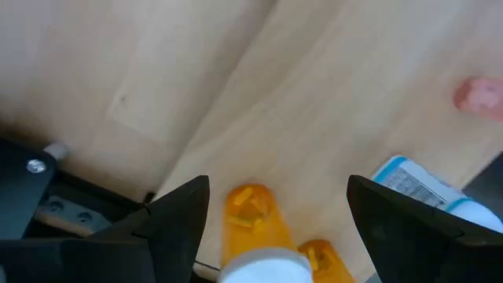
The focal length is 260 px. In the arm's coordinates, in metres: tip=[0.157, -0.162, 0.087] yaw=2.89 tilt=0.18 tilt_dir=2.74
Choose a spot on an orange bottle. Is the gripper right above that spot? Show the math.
Orange bottle: pixel (250, 224)
Spot straight below the gripper: (254, 142)
Error right in the picture ~ -0.009 m
Error up in the picture ~ -0.033 m
Picture right, in the arm's axes = (cos(yaw), sin(yaw)) = (cos(2.89), sin(2.89)) = (-0.969, 0.249)
Picture up, in the arm's axes = (-sin(yaw), cos(yaw)) = (-0.249, -0.969)
Move = error right * picture right + error up * picture up = -0.009 * (-0.969, 0.249) + (-0.033) * (-0.249, -0.969) = (0.017, 0.030) m
New position = tip + move = (0.157, -0.162) + (0.017, 0.030) = (0.174, -0.132) m
Distance to move = sqrt(0.017**2 + 0.030**2) = 0.034 m
Lined up (within 0.02 m)? 0.034 >= 0.02, so no
